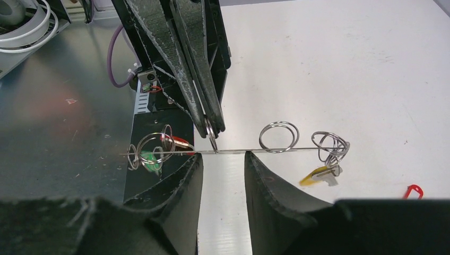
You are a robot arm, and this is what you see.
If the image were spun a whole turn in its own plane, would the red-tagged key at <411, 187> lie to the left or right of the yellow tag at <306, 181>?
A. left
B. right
B
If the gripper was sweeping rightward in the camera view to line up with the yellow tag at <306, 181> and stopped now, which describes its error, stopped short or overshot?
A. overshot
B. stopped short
B
